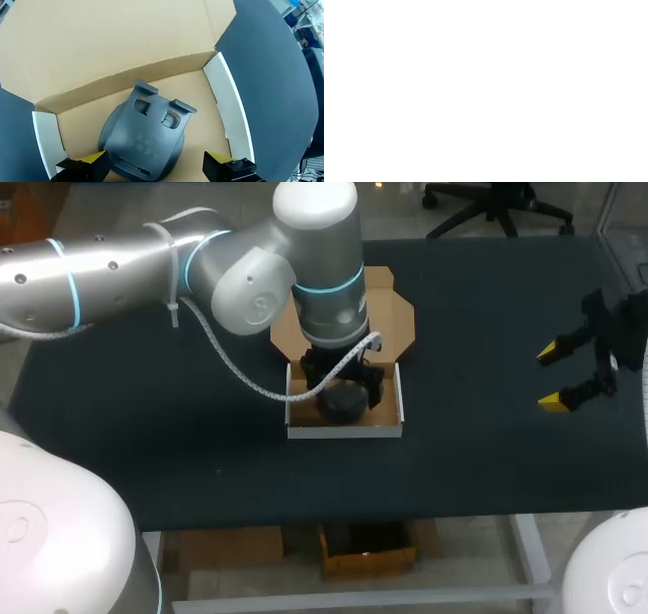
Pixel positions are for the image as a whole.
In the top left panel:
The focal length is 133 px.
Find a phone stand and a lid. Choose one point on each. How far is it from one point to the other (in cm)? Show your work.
Phone stand: pixel (144, 144), depth ≈ 12.7 cm
Lid: pixel (106, 22), depth ≈ 8.6 cm
Difference in the image plane ≈ 10.9 cm
Depth difference = 12.7 - 8.6 = 4.1 cm
Straight-line distance = √(difference in the image plane² + depth difference²) = √(10.9² + 4.1²) = 11.6 cm
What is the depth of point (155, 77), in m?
0.140
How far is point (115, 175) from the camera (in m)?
0.132
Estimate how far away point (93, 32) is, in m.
0.087
